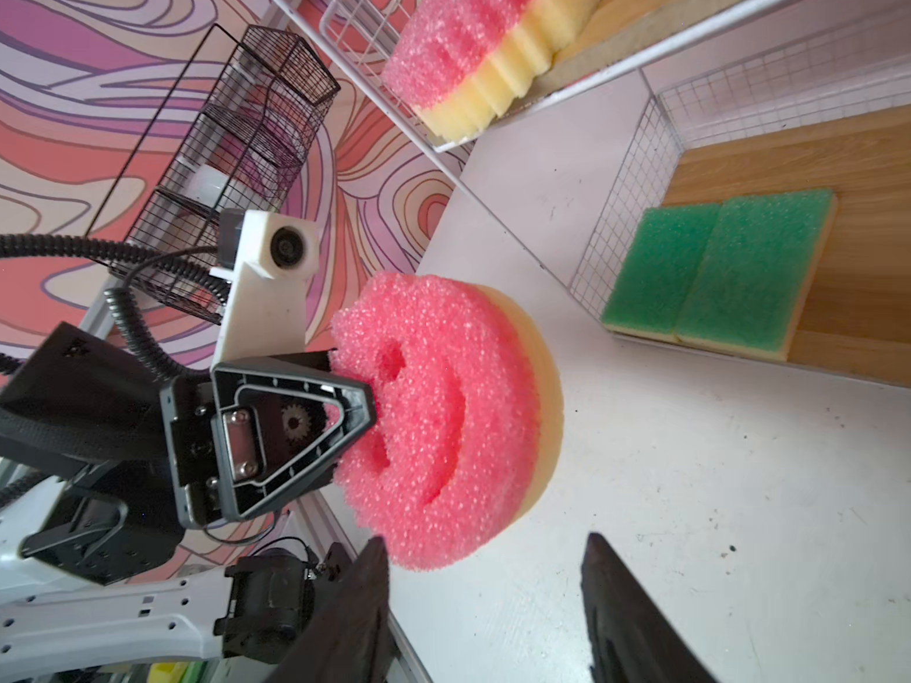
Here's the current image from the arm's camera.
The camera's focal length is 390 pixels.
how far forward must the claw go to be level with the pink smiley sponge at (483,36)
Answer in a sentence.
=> Along the gripper's pointing direction, the pink smiley sponge at (483,36) lies ahead of the fingertips by 110 millimetres.
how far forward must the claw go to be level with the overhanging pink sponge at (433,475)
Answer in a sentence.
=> Along the gripper's pointing direction, the overhanging pink sponge at (433,475) lies ahead of the fingertips by 40 millimetres.
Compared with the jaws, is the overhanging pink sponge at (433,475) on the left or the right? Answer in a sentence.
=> The overhanging pink sponge at (433,475) lies to the gripper's left.
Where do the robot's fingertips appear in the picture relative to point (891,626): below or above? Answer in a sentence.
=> In the picture, the robot's fingertips are above point (891,626).
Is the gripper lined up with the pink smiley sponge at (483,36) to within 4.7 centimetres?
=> no
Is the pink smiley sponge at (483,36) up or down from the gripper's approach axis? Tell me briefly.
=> Shift up.
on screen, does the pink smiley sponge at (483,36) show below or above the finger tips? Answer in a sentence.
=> The pink smiley sponge at (483,36) appears above the finger tips in the picture.
